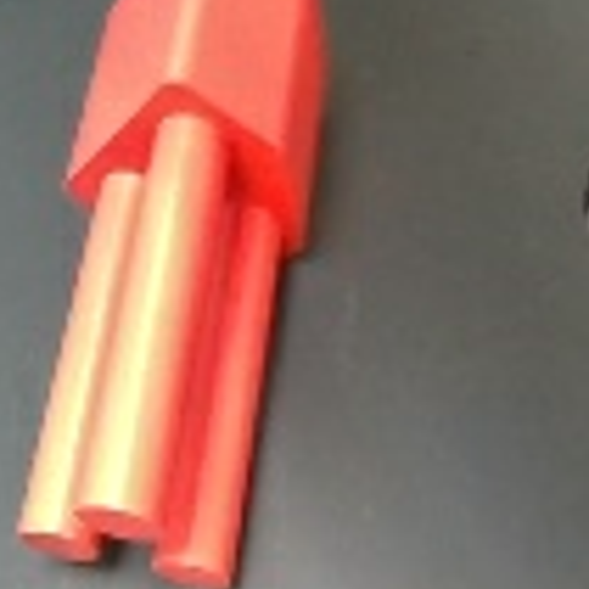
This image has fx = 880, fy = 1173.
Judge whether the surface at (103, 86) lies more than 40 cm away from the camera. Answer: no
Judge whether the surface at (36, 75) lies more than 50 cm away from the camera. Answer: no
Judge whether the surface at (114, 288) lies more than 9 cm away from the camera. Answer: yes
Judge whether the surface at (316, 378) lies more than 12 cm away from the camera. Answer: yes
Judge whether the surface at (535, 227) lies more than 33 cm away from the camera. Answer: no
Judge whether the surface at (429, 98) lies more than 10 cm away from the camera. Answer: yes
